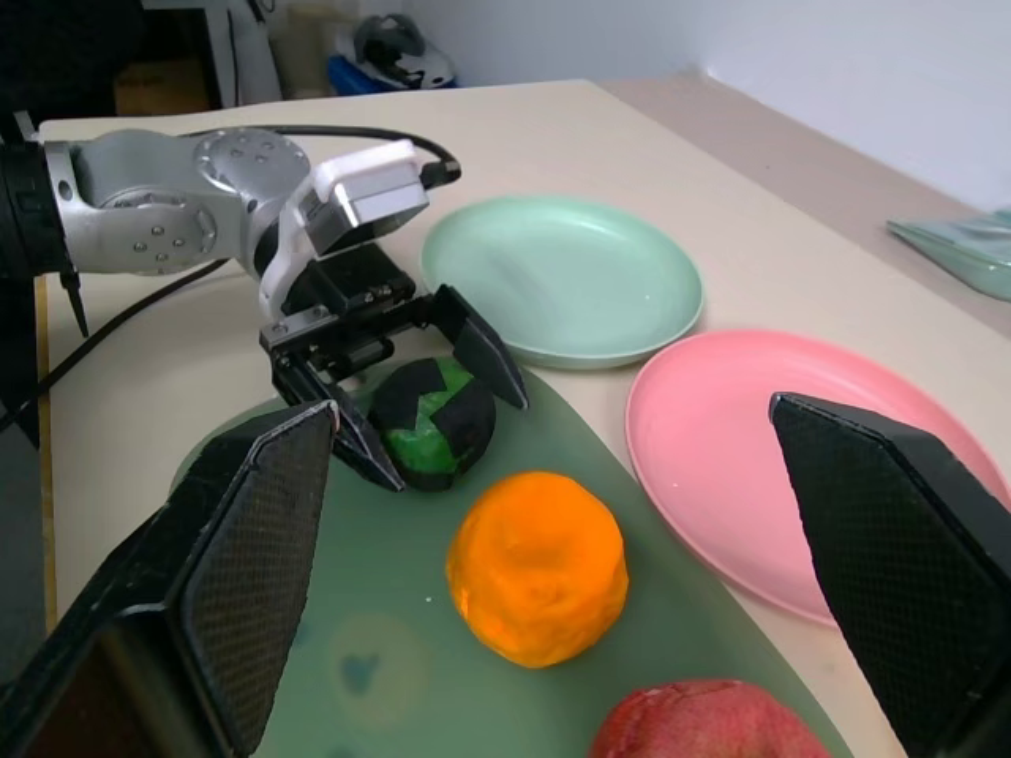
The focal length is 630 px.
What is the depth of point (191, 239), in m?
0.283
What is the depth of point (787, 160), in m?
0.653
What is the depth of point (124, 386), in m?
0.338
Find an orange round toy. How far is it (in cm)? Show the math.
Location: (534, 564)
Opposite edges: (482, 640), (595, 499)
Apparent size = √((595 − 482)² + (640 − 499)²) = 181 px
Real size ≈ 6.7 cm
Depth = focal length × real size ÷ apparent size = 630 × 6.7 ÷ 181 = 23.3 cm
